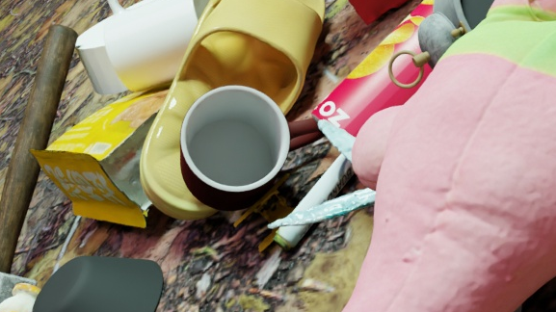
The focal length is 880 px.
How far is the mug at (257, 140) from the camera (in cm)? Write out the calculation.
Endpoints: (180, 136), (320, 136)
Physical size ≈ 9.9 cm
Size in the image = 320 − 180 = 140 px
Depth = focal length × physical size ÷ size in the image = 880 × 9.9 ÷ 140 = 62.2 cm
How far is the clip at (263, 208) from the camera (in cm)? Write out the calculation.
Endpoints: (234, 226), (290, 174)
Physical size ≈ 5.3 cm
Size in the image = √((290 − 234)² + (226 − 174)²) = 76 px
Depth = focal length × physical size ÷ size in the image = 880 × 5.3 ÷ 76 = 61.4 cm
